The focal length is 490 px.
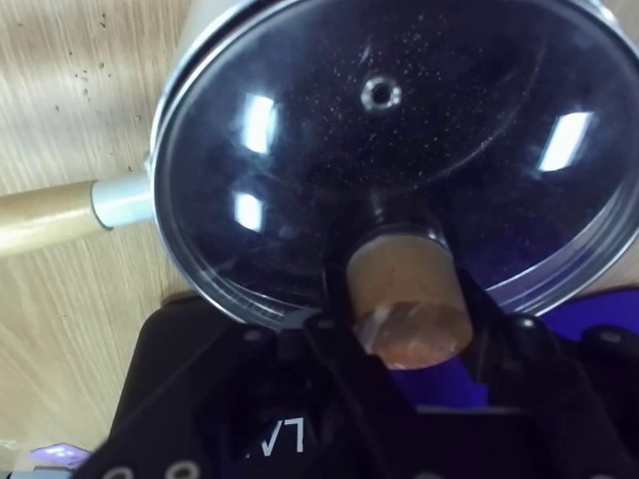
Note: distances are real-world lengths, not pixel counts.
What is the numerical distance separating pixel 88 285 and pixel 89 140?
15.2 cm

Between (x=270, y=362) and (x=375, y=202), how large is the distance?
73mm

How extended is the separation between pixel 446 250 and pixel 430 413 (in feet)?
0.279

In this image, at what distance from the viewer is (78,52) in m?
0.229

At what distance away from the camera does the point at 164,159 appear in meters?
0.150

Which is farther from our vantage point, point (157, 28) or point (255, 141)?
point (157, 28)

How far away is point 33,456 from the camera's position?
29.21 inches

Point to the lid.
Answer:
(311, 146)

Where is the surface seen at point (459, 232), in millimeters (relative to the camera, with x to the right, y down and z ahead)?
(50, -3, 176)

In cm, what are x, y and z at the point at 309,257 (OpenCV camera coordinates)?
(-0.4, 0.7, 18.3)

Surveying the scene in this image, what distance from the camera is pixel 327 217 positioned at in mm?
171

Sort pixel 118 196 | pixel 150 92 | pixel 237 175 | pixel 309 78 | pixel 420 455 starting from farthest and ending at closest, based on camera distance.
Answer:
pixel 150 92 > pixel 118 196 > pixel 237 175 > pixel 309 78 > pixel 420 455

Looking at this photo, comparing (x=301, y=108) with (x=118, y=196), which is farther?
(x=118, y=196)

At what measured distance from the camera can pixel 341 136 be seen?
5.96 inches

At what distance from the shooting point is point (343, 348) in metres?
0.110

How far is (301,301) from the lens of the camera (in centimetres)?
19.6

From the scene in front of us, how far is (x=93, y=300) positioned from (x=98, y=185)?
0.225 metres

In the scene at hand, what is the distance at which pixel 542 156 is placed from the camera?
0.157m
